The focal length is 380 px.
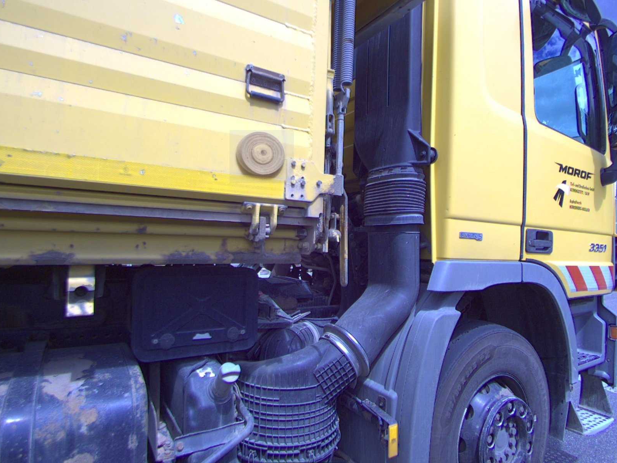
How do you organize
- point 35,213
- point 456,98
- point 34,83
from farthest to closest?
point 456,98 > point 34,83 > point 35,213

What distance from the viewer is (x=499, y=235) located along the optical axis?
1.84 metres

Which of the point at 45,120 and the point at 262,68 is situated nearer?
the point at 262,68

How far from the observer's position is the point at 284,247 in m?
3.00

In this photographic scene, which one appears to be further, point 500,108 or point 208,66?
point 500,108

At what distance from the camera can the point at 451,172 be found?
5.29 ft

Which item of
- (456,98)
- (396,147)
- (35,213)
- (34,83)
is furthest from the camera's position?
(396,147)

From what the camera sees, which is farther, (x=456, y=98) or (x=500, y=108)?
(x=500, y=108)

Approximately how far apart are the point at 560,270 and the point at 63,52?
2.55m

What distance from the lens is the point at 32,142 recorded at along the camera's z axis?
1.10 meters

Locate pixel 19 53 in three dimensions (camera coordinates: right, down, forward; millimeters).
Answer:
(-831, -491, 1078)

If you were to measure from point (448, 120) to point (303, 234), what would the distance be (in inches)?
54.0

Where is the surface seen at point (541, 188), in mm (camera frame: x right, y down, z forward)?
(1204, -211, 1990)

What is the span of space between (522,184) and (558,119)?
49 cm

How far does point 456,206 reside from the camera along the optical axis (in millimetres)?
1456

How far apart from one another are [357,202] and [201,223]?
0.95 m

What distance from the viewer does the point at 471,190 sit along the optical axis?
1.64 meters

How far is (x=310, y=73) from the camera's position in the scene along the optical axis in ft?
3.94

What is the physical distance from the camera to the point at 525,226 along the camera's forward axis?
1.98m

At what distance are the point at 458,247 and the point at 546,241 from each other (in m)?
0.86

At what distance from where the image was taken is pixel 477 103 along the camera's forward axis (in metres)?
1.59

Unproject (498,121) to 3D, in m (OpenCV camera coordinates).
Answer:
(0.91, -0.50, 1.83)

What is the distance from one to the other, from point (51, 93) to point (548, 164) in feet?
7.36
